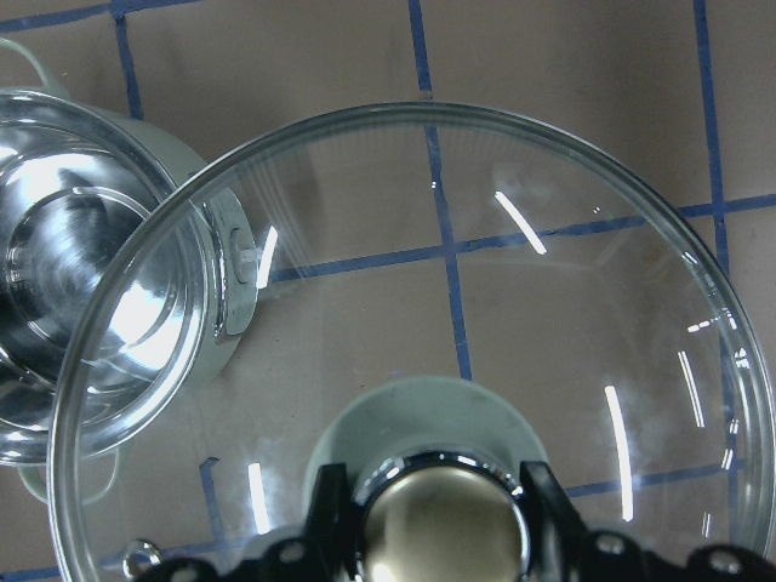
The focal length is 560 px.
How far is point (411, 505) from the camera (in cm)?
13.7
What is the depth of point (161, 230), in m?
0.20
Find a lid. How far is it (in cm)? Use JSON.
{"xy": [443, 241], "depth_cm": 47.5}
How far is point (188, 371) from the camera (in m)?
0.36
